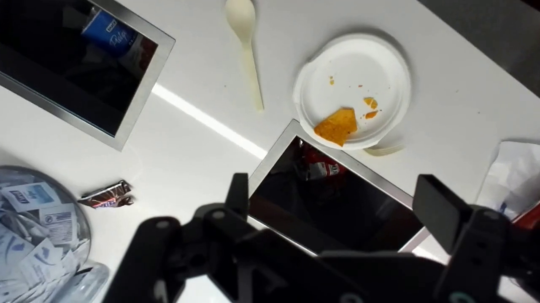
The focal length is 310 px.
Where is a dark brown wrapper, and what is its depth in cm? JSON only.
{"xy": [107, 195], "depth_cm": 46.9}
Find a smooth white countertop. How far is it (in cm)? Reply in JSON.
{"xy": [189, 147], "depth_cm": 44.9}
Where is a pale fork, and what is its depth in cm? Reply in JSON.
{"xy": [386, 150], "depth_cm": 43.8}
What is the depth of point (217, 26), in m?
0.385
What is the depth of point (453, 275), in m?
0.077
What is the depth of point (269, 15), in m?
0.379
